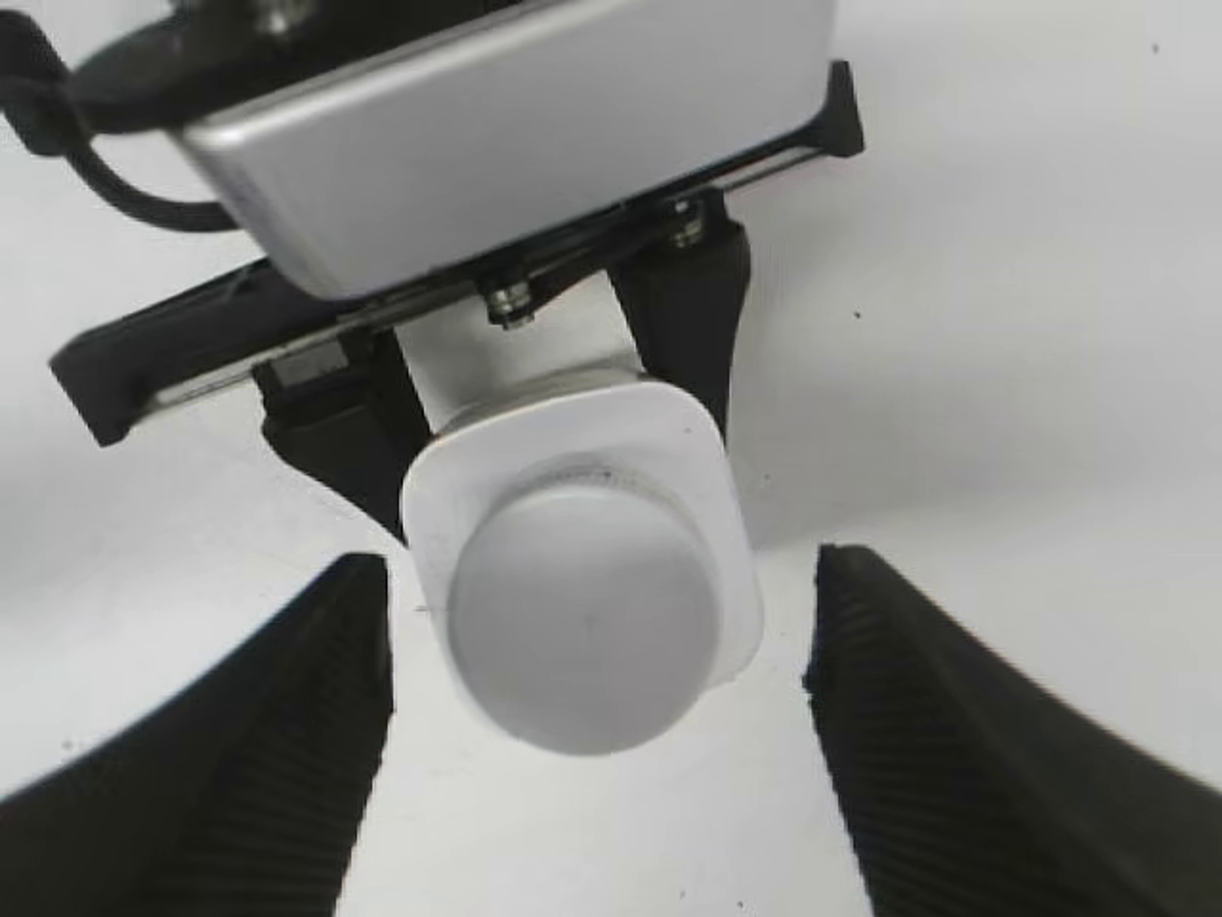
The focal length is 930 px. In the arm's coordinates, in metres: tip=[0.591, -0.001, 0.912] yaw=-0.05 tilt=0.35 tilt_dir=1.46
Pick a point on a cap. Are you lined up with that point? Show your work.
Cap: at (583, 631)
Where the gripper would land: (603, 597)
Error right in the picture ≈ -0.003 m
Error up in the picture ≈ -0.005 m
Picture right, in the arm's axes = (cos(yaw), sin(yaw)) = (cos(-0.05), sin(-0.05)) = (0.999, -0.050)
Picture up, in the arm's axes = (-sin(yaw), cos(yaw)) = (0.050, 0.999)
Move = error right × picture right + error up × picture up = -0.003 × (0.999, -0.050) + (-0.005) × (0.050, 0.999) = (-0.003, -0.005) m
Goal = tip + move = (0.591, -0.001) + (-0.003, -0.005) = (0.588, -0.006) m
Length of the move = √((-0.003)² + (-0.005)²) = 0.006 m
Lined up (within 0.02 m)? 0.006 < 0.02, so yes
